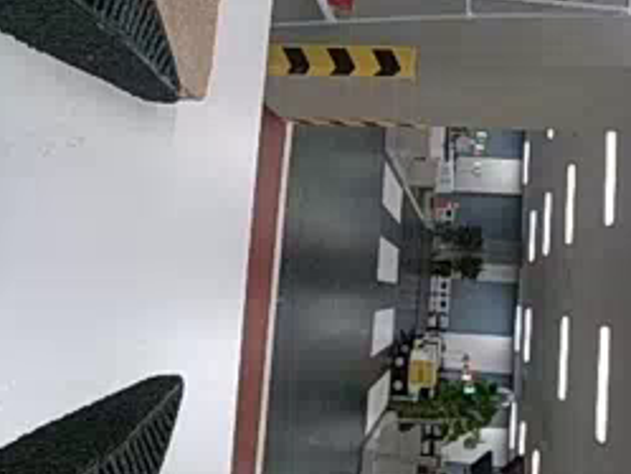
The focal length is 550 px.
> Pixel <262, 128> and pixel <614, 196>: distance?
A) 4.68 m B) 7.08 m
A)
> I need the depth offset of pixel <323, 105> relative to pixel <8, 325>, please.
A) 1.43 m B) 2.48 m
B)
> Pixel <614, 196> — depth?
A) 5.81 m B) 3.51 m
A)
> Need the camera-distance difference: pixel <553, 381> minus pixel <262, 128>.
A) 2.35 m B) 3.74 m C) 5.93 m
C)
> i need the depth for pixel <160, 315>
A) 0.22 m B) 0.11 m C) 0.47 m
C)
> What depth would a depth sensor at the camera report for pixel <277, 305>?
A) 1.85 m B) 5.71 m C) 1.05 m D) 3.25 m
D)
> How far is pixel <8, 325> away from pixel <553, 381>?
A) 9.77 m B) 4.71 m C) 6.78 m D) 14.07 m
A)
